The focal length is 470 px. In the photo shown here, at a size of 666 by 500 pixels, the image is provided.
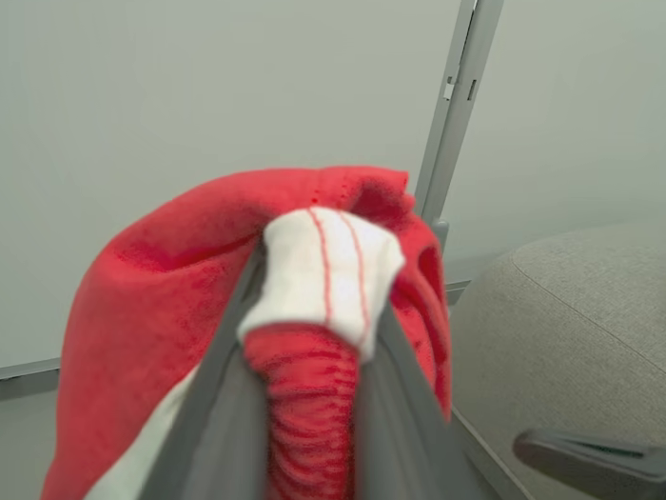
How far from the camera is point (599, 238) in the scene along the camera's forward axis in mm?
636

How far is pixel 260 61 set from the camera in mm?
562

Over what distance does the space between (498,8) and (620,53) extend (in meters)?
0.352

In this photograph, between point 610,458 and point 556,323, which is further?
point 556,323

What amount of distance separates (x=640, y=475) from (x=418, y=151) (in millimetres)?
703

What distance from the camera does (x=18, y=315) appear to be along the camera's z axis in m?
0.577

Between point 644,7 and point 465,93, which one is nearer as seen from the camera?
point 465,93

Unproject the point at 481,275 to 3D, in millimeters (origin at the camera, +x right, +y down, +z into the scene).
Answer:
(194, 32, 629)

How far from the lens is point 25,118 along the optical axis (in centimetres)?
46.5

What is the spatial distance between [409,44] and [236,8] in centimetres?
26.6

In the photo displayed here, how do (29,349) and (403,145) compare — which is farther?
(403,145)

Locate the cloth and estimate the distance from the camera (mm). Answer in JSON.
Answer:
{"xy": [142, 310], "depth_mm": 93}

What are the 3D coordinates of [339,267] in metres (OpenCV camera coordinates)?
(0.001, 0.003, 0.072)

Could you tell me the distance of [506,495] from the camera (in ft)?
1.959

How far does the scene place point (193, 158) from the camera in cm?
58.5

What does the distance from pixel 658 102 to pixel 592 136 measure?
0.683ft

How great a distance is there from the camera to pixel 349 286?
7.1 cm

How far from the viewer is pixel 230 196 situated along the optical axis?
0.089 m
